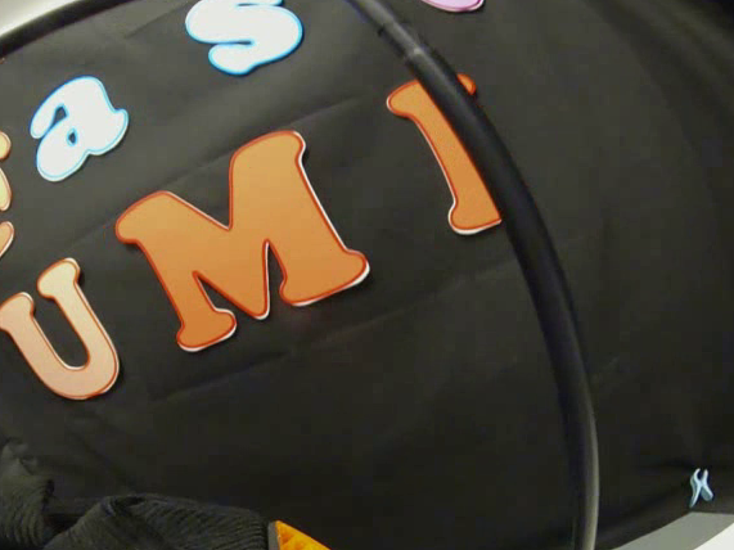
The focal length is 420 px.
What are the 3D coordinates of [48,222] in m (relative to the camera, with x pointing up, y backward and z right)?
(0.157, -0.672, -0.660)

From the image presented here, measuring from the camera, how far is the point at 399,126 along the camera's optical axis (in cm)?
72.1

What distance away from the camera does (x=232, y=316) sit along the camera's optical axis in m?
0.710

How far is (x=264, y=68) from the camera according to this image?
2.280 feet

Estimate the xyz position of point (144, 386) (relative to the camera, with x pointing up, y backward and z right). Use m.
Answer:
(-0.259, -0.726, -0.456)

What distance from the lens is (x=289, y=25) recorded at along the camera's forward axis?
691mm

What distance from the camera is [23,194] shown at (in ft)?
2.176

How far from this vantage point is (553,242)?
0.757 metres

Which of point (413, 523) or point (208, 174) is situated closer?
point (208, 174)

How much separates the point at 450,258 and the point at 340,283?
21.1 centimetres

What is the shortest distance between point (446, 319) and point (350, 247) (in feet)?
0.763

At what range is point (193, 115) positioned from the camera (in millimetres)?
690

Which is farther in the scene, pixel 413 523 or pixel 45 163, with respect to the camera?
pixel 413 523

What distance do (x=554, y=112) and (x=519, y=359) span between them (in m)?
0.579

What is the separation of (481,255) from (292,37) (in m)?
0.603

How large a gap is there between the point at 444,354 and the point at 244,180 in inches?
20.29

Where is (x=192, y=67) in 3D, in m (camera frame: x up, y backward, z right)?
(0.502, -0.685, -0.312)

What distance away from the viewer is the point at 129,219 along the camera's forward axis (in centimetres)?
67.5

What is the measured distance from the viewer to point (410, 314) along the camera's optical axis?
75.0cm

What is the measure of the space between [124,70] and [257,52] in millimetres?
298
